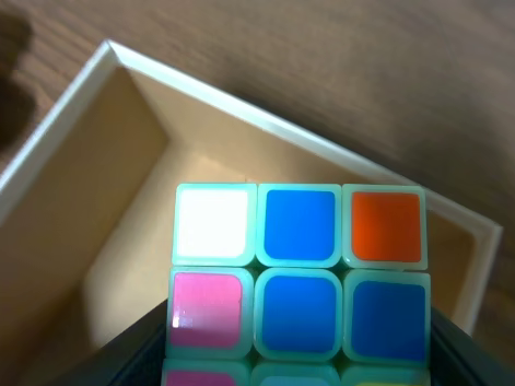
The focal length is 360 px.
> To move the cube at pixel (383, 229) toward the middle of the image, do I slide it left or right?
Left
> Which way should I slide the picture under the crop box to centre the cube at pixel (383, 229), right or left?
Left
